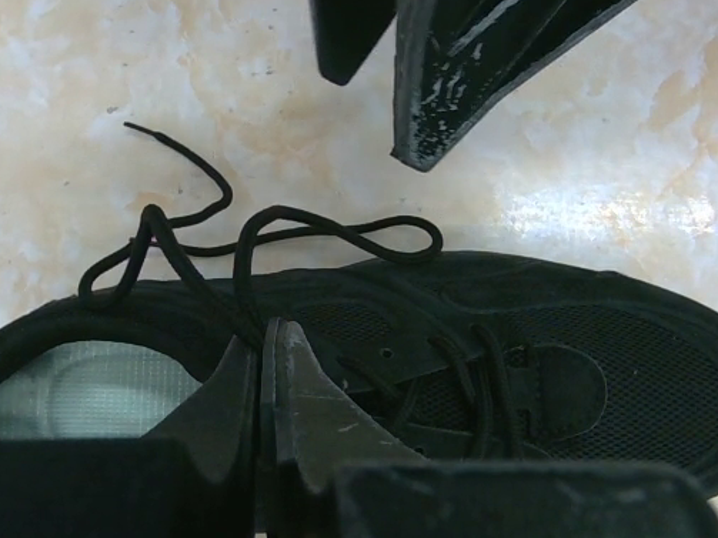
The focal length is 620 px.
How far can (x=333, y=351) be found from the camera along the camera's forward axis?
0.185 meters

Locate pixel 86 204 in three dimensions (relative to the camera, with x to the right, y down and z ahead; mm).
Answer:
(-136, -32, 291)

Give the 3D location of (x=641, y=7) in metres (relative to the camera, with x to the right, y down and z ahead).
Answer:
(0.126, -0.118, 0.295)

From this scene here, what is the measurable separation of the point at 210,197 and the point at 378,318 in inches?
5.15

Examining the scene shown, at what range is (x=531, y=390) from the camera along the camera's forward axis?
191 millimetres

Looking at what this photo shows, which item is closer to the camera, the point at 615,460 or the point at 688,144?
the point at 615,460

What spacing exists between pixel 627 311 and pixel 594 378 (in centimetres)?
2.7

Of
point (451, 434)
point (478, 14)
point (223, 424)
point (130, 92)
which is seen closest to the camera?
point (223, 424)

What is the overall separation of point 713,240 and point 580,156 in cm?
6.2

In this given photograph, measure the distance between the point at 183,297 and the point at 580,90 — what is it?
20.2cm

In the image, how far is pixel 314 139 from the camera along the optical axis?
0.291 metres

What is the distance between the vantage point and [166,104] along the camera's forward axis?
30.0 cm

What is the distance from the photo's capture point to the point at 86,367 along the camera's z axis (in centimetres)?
19.0

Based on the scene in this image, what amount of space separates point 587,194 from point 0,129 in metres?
0.290

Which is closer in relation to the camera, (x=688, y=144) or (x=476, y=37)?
(x=476, y=37)

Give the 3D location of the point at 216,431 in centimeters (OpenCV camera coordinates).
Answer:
(-1.9, 2.2, 8.1)

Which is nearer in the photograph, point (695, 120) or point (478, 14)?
point (478, 14)

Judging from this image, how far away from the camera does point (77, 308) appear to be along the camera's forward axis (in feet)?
0.613

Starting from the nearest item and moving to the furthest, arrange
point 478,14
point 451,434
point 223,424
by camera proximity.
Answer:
1. point 223,424
2. point 478,14
3. point 451,434

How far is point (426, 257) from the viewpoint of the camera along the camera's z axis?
9.23 inches

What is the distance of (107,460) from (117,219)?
279mm

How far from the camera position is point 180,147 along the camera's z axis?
0.958ft

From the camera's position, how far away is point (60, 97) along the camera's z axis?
11.98 inches
